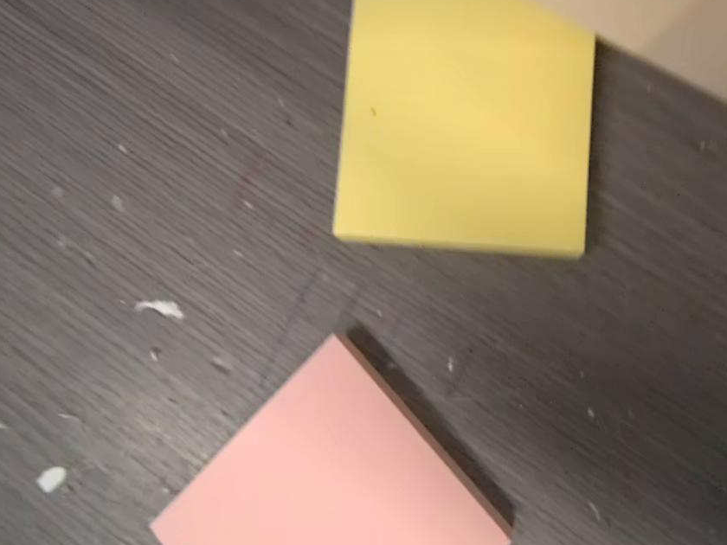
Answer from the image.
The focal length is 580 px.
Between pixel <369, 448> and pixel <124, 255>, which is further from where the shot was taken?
Checking pixel <124, 255> against pixel <369, 448>, the farther from the camera turns out to be pixel <124, 255>.
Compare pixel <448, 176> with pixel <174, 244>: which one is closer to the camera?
Out of pixel <448, 176> and pixel <174, 244>, closest to the camera is pixel <448, 176>.
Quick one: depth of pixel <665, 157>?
The estimated depth of pixel <665, 157> from the camera is 16.5 cm.
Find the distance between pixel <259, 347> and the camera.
Relative to the camera, pixel <259, 347> sits at a depth of 19.8 cm.
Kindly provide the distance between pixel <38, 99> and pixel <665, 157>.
From pixel <38, 99> to pixel <665, 157> it is 21.4 cm.
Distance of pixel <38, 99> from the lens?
Seen from the camera, pixel <38, 99> lies at a depth of 22.8 cm.
